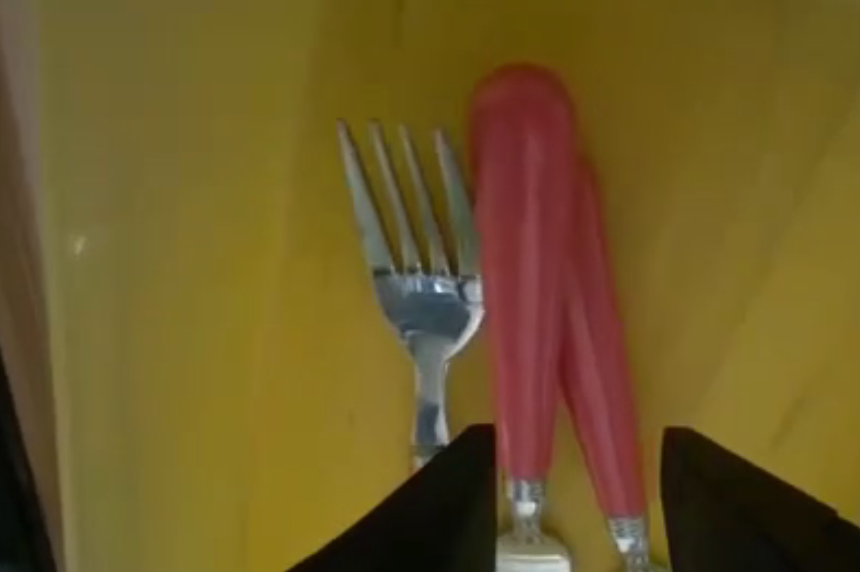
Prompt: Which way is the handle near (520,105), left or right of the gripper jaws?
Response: It's left for the handle near (520,105).

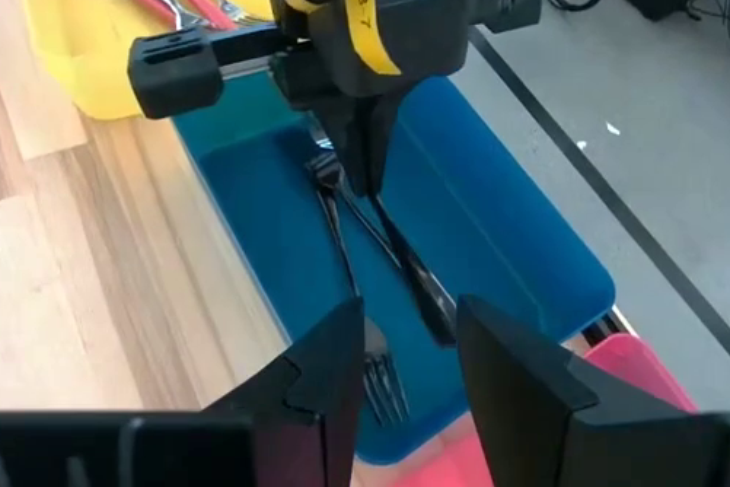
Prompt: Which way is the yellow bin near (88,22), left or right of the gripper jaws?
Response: It's left for the yellow bin near (88,22).

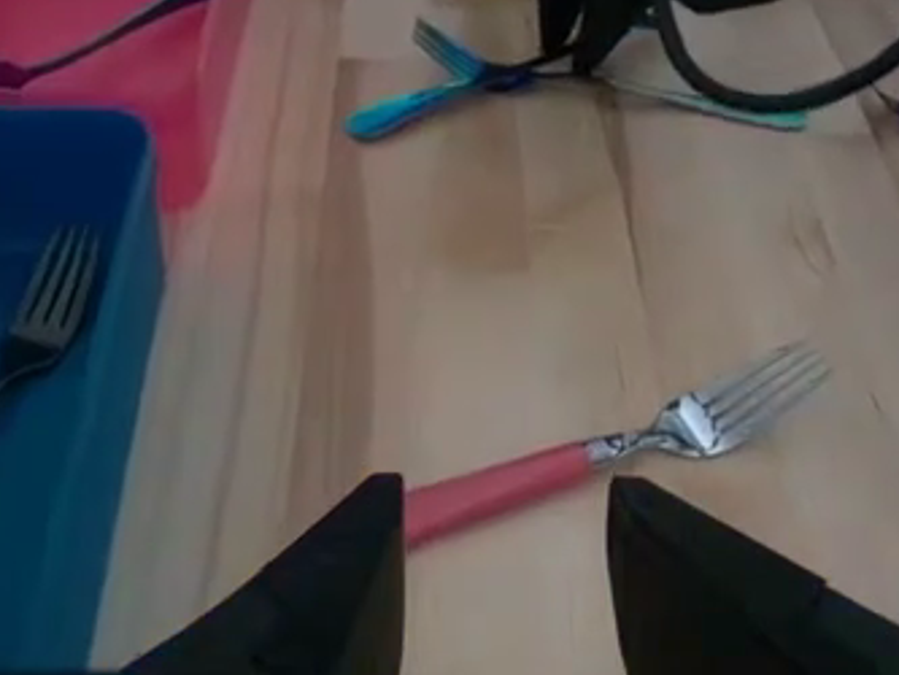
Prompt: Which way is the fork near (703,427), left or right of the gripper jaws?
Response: It's right for the fork near (703,427).

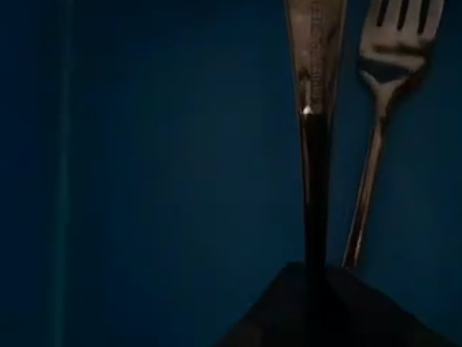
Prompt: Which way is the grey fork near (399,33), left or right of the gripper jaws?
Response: It's right for the grey fork near (399,33).

